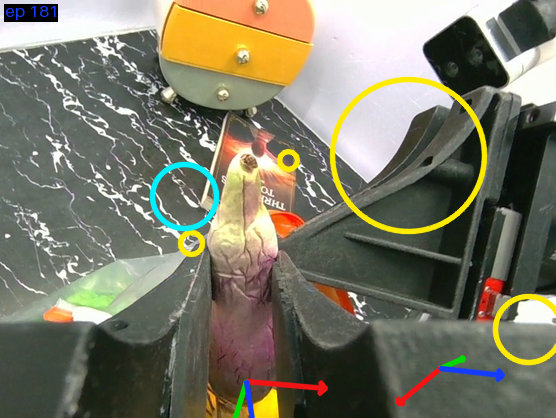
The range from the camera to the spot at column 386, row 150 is 749 millimeters.
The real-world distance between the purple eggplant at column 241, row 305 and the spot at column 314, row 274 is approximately 45 millimeters.
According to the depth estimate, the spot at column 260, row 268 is 126 millimeters from the camera.
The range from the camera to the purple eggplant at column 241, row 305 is 127 millimeters.
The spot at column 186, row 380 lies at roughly 77 millimeters from the camera.
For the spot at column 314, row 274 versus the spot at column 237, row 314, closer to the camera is the spot at column 237, row 314.
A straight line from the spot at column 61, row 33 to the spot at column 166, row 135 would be 259 millimeters long.
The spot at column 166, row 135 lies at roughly 578 millimeters from the camera.
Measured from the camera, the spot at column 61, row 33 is 598 millimeters away.
